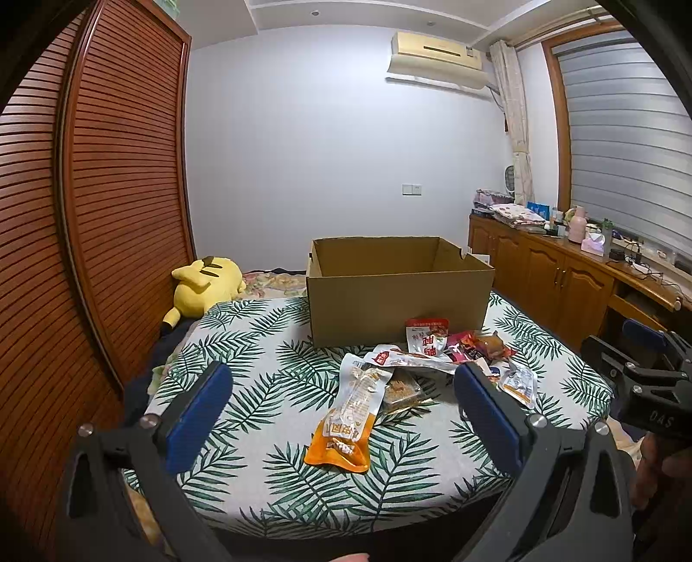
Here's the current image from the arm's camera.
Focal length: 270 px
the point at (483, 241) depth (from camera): 2.046 metres
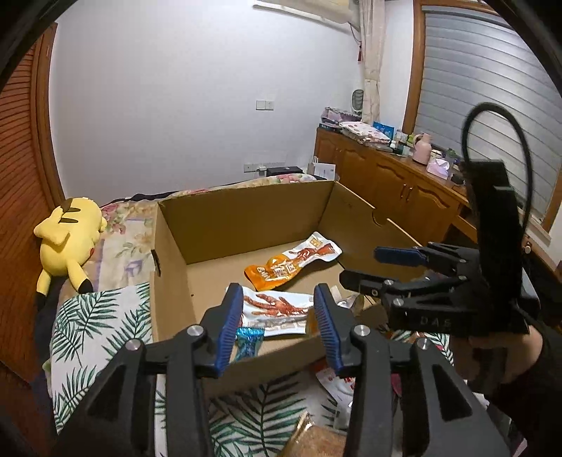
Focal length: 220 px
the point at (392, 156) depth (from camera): 1.384 metres
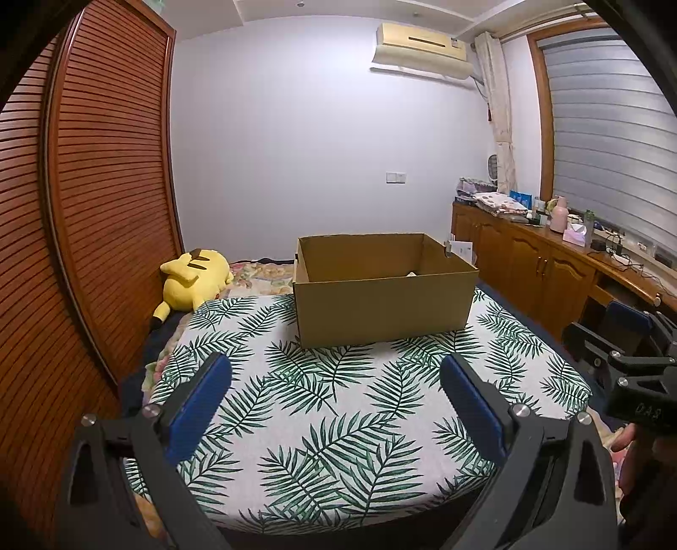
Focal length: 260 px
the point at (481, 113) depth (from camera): 1.846 metres
